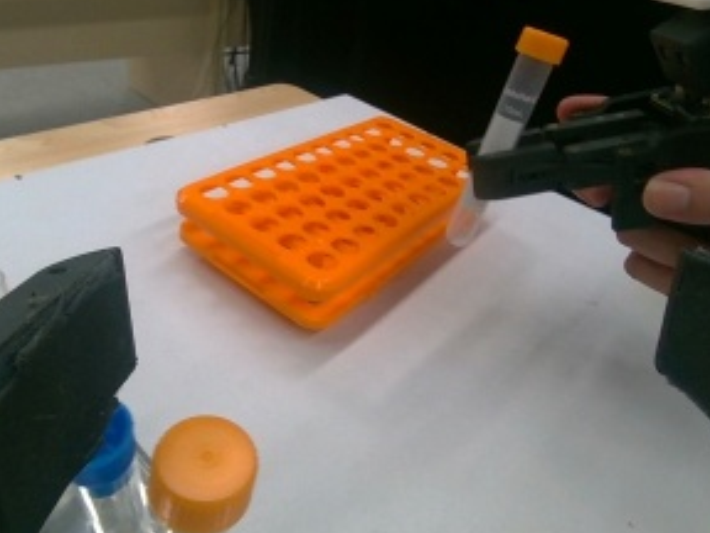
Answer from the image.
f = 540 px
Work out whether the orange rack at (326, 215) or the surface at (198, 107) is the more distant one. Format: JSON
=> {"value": "surface at (198, 107)"}
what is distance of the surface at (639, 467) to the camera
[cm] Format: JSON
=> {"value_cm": 29.1}
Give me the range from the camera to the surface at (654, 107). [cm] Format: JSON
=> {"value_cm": 26.9}
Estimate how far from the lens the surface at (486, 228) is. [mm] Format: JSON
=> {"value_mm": 464}
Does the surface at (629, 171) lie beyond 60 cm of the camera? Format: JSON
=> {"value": false}
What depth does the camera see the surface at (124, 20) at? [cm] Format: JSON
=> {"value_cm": 155.2}
